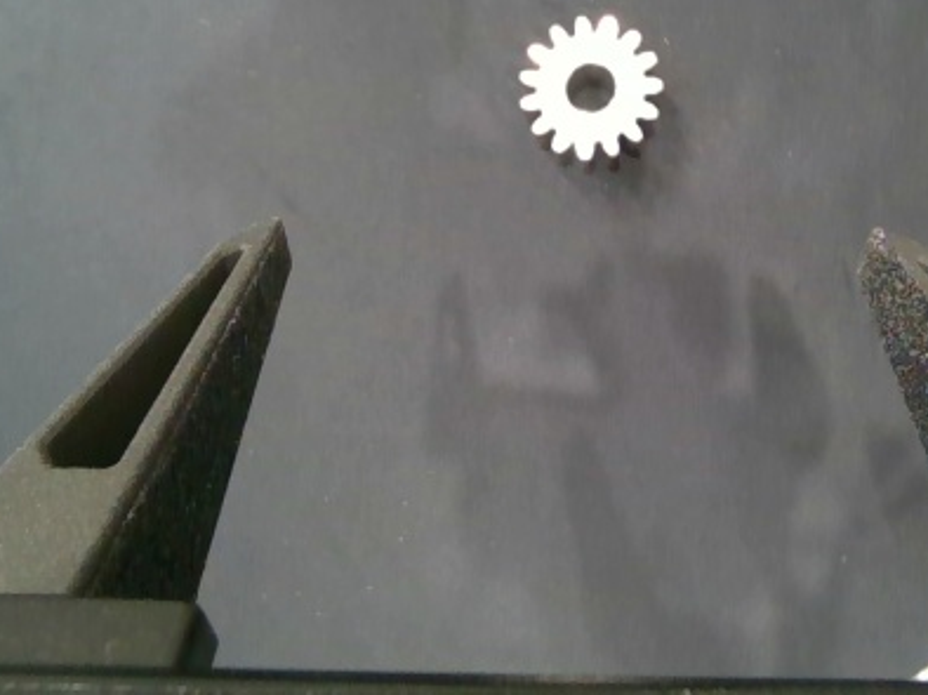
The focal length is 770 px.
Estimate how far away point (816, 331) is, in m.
0.247
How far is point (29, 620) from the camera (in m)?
0.060
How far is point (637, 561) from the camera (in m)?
0.257
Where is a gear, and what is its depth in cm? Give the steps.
Position in the image: (592, 55)
Endpoints: (528, 111), (654, 65)
Size in pixels = √((654 − 528)² + (111 − 65)²) = 134 px
Actual size ≈ 4.2 cm
Depth = focal length × actual size / size in pixels = 770 × 4.2 / 134 = 24.1 cm
